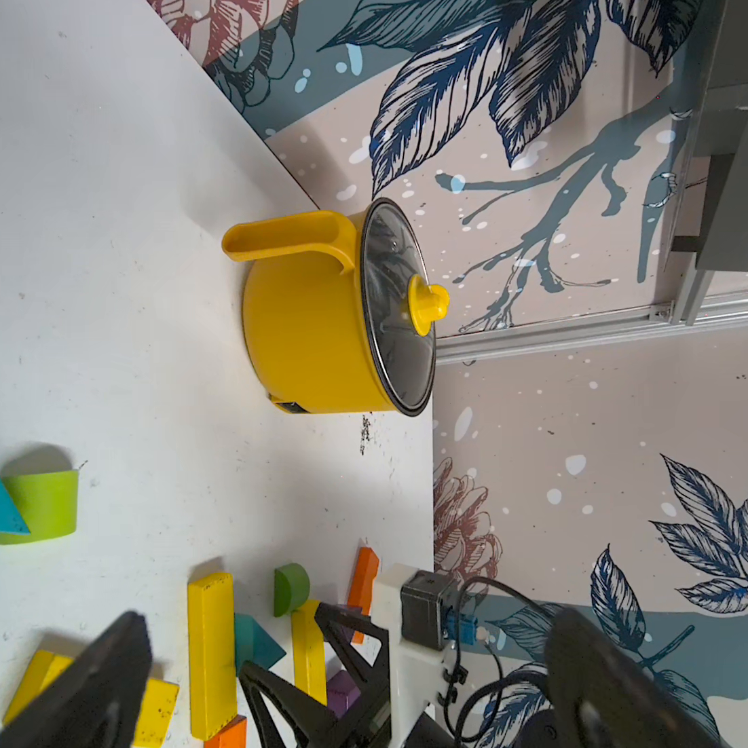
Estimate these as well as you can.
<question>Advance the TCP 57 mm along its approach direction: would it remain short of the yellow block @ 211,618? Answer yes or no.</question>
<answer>yes</answer>
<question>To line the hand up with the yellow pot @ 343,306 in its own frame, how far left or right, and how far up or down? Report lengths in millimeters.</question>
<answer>Go 3 mm left and 23 mm down.</answer>
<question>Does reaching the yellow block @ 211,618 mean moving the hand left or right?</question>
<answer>Should be left.</answer>
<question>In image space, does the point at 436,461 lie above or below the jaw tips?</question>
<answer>In the shot, the point at 436,461 is above the jaw tips.</answer>
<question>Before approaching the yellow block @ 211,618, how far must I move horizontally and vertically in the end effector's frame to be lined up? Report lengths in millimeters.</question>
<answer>It's 92 mm left and 191 mm down.</answer>
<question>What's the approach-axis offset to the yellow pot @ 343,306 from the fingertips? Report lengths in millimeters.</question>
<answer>The yellow pot @ 343,306: 253 mm.</answer>
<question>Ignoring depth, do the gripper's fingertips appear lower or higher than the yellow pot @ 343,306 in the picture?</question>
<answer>The gripper's fingertips are lower in the picture.</answer>
